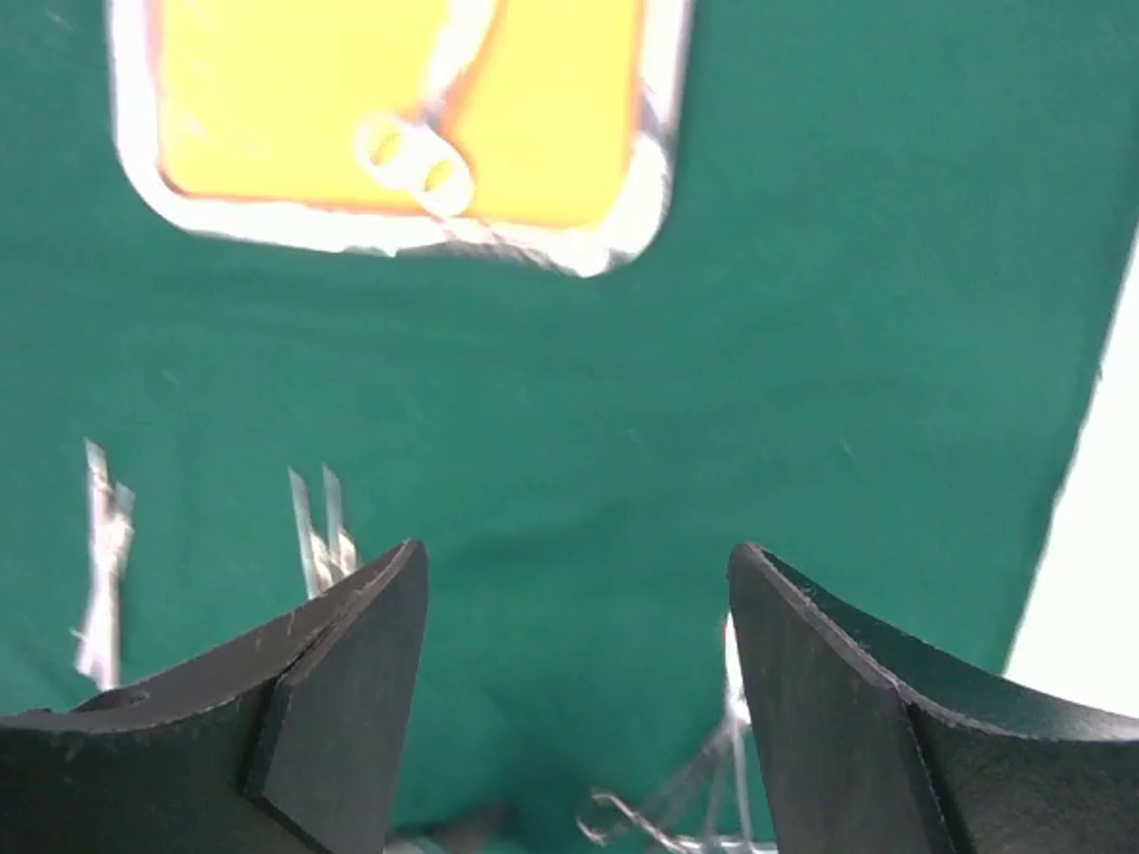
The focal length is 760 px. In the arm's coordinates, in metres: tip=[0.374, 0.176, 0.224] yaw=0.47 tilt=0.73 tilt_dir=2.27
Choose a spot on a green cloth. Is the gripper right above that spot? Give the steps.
Green cloth: pixel (839, 372)
Where the gripper would land: (669, 435)
Offset right in the picture: about 0.074 m
Offset up in the picture: about 0.031 m
Picture right, in the arm's axes = (cos(yaw), sin(yaw)) = (cos(0.47), sin(0.47)) = (0.892, 0.453)
Picture up, in the arm's axes = (-sin(yaw), cos(yaw)) = (-0.453, 0.892)
Move = offset right * picture right + offset up * picture up = 0.074 * (0.892, 0.453) + 0.031 * (-0.453, 0.892) = (0.052, 0.061) m
Goal = tip + move = (0.374, 0.176) + (0.052, 0.061) = (0.426, 0.237) m
Distance to move = sqrt(0.052^2 + 0.061^2) = 0.080 m
Lined up (within 0.02 m)? 0.080 >= 0.02, so no
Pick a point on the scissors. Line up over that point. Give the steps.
Scissors: pixel (404, 154)
Where the gripper would land: (669, 435)
Offset right in the picture: about -0.121 m
Offset up in the picture: about 0.128 m
Picture right, in the arm's axes = (cos(yaw), sin(yaw)) = (cos(0.47), sin(0.47)) = (0.892, 0.453)
Picture up, in the arm's axes = (-sin(yaw), cos(yaw)) = (-0.453, 0.892)
Move = offset right * picture right + offset up * picture up = -0.121 * (0.892, 0.453) + 0.128 * (-0.453, 0.892) = (-0.166, 0.059) m
Goal = tip + move = (0.374, 0.176) + (-0.166, 0.059) = (0.208, 0.235) m
Distance to move = sqrt((-0.166)^2 + 0.059^2) = 0.176 m
Lined up before the move (within 0.02 m)? 0.176 >= 0.02, so no
